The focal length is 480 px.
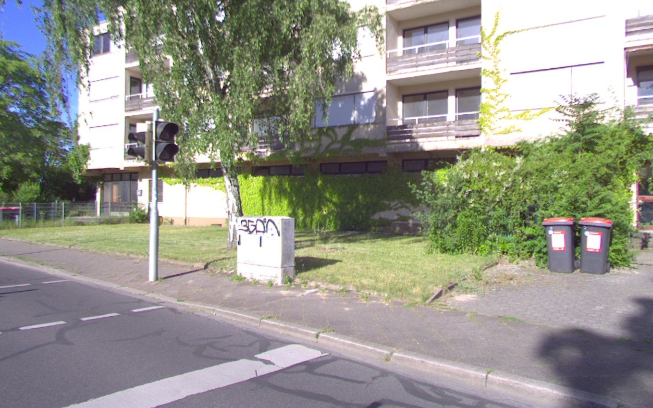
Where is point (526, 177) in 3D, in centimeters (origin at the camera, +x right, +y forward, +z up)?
(447, 1057, 57)

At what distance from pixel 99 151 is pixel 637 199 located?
28441mm

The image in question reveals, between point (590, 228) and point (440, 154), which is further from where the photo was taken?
point (440, 154)

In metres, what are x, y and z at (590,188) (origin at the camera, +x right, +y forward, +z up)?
(5.50, 9.87, 0.31)

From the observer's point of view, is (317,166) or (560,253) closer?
(560,253)

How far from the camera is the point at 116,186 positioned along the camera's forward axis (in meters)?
31.4

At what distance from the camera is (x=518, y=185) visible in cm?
1061

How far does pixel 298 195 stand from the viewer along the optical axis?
23108mm

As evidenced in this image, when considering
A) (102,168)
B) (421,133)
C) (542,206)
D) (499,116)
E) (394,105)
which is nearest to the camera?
(542,206)

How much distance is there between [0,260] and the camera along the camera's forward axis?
1324 cm

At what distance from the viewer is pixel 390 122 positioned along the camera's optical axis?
64.7 feet

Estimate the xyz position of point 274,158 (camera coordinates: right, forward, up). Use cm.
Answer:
(-240, 2232, 205)

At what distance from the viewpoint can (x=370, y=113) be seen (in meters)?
19.8

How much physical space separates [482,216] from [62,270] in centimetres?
980

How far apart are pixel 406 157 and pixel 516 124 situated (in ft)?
16.2

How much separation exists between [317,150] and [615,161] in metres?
13.0

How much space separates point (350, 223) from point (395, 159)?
3.50 meters

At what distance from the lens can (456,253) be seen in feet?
36.9

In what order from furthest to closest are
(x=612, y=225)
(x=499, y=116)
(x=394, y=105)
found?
1. (x=394, y=105)
2. (x=499, y=116)
3. (x=612, y=225)

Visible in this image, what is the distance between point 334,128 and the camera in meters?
20.7

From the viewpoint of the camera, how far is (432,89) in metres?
19.7

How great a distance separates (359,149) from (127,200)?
19599 millimetres

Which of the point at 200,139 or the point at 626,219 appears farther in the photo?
the point at 200,139
